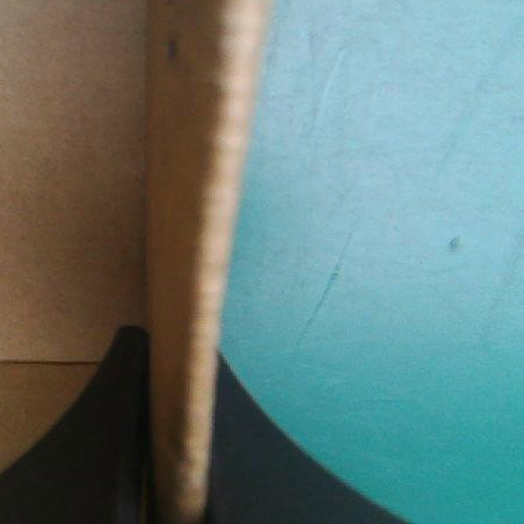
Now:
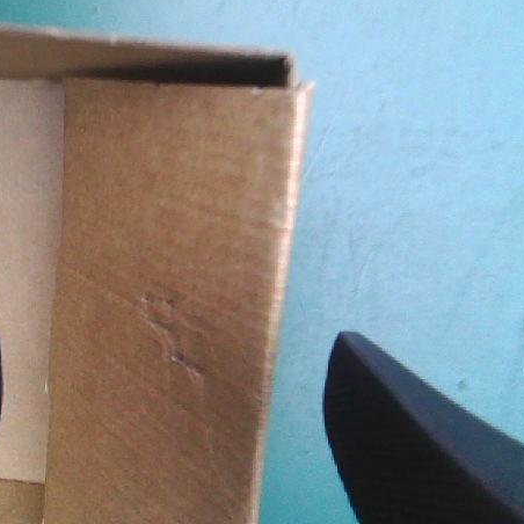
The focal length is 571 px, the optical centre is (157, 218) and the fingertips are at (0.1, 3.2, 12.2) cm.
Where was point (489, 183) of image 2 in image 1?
out of view
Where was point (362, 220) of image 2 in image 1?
out of view
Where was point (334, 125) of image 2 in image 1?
out of view
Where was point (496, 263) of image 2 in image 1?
[519, 69]
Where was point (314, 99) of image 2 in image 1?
out of view
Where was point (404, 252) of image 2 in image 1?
[390, 50]
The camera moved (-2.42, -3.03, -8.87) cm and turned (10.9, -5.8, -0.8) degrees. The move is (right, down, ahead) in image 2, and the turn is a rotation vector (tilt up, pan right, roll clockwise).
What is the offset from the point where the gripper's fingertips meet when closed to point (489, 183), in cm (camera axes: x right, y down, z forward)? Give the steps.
In image 1: out of view, so can't triangulate
Depth by eye ≈ 24.6 cm
Right of the camera ≈ 14.1 cm
Down from the camera ≈ -1.5 cm
Offset = (right, down, depth) − fingertips = (14.1, -1.5, 24.6) − (0.1, 3.2, 12.2) = (14.0, -4.7, 12.4) cm
Between the fingers? no
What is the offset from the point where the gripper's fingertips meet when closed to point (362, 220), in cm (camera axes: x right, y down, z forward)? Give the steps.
In image 1: out of view, so can't triangulate
Depth by eye ≈ 25.1 cm
Right of the camera = (x − centre x) × depth ÷ focal length = (362 − 157) × 25.1 ÷ 571 = 9.0 cm
Down from the camera = (y − centre y) × depth ÷ focal length = (220 − 218) × 25.1 ÷ 571 = 0.1 cm
Offset = (right, down, depth) − fingertips = (9.0, 0.1, 25.1) − (0.1, 3.2, 12.2) = (8.9, -3.1, 12.9) cm
Between the fingers? no
